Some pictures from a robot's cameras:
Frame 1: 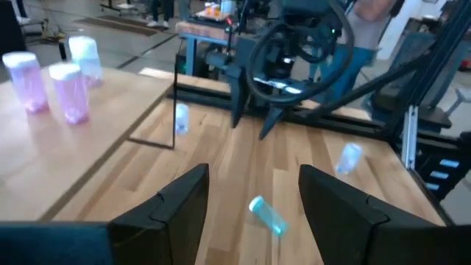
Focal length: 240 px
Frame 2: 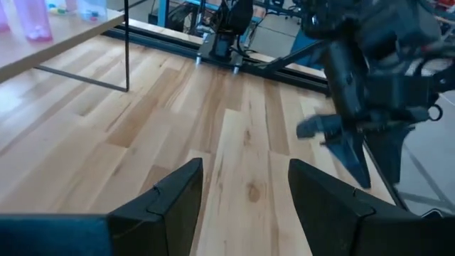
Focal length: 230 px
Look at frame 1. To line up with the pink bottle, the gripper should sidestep left.
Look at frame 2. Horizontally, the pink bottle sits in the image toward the left.
